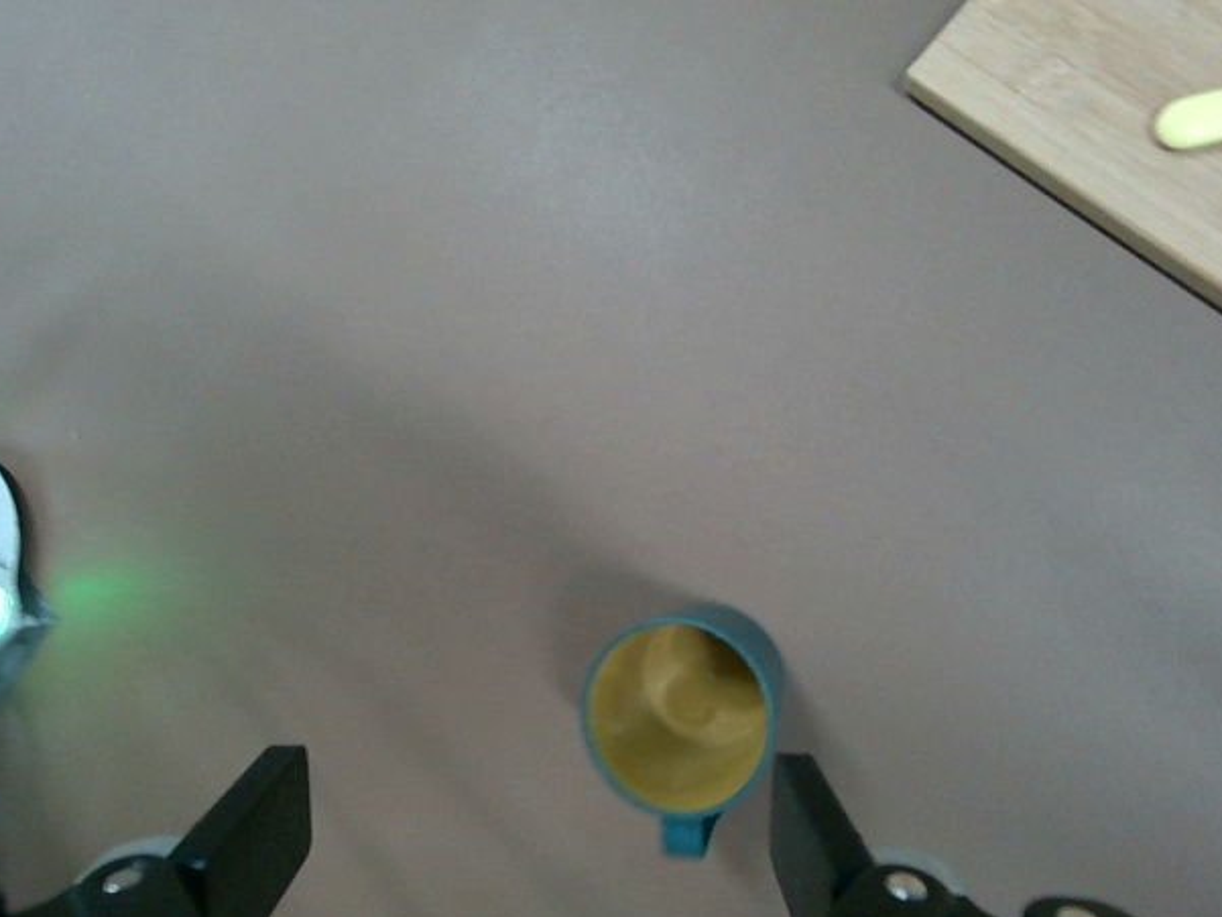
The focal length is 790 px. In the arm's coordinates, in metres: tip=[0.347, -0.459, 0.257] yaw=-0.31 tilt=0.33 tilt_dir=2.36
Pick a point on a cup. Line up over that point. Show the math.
Cup: at (682, 692)
Going straight down, the gripper lands at: (716, 643)
Error right in the picture ≈ -0.017 m
Error up in the picture ≈ -0.024 m
Picture right, in the arm's axes = (cos(yaw), sin(yaw)) = (cos(-0.31), sin(-0.31)) = (0.952, -0.305)
Picture up, in the arm's axes = (-sin(yaw), cos(yaw)) = (0.305, 0.952)
Move = error right · picture right + error up · picture up = -0.017 · (0.952, -0.305) + (-0.024) · (0.305, 0.952) = (-0.024, -0.018) m
Target = tip + move = (0.347, -0.459) + (-0.024, -0.018) = (0.323, -0.477) m
Length of the move = √((-0.024)² + (-0.018)²) = 0.030 m
Lined up before moving (within 0.02 m)? 0.030 ≥ 0.02, so no
